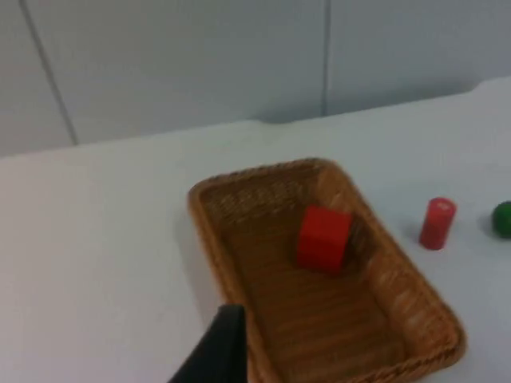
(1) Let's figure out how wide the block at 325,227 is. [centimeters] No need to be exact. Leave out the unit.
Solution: 5
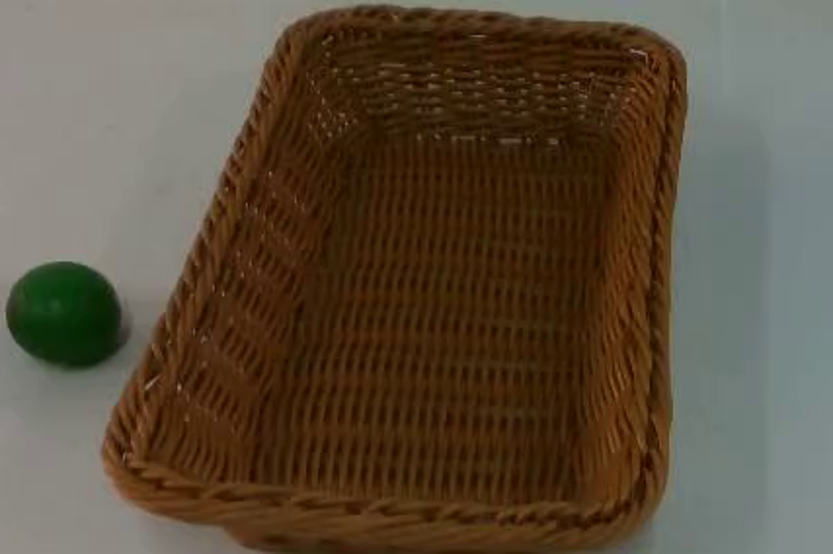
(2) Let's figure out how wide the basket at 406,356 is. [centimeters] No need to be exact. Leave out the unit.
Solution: 19
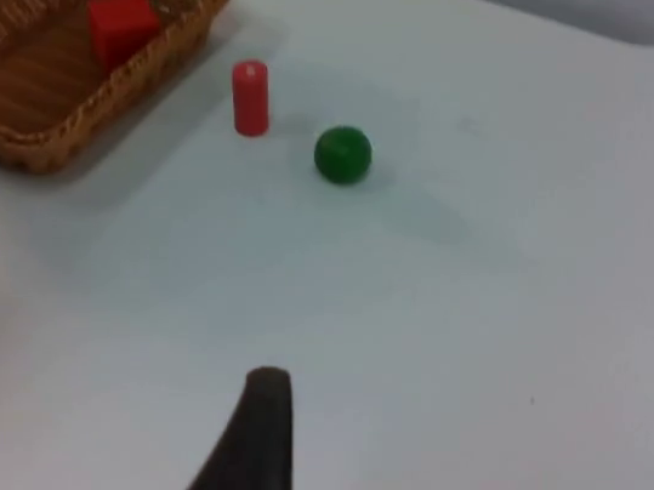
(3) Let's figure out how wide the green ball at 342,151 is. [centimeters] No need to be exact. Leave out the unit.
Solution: 4
